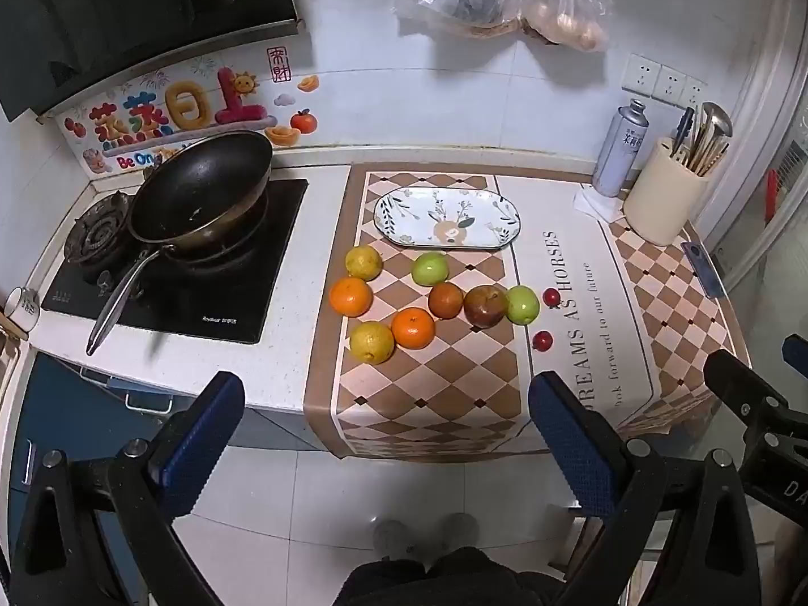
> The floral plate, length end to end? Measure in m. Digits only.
0.278
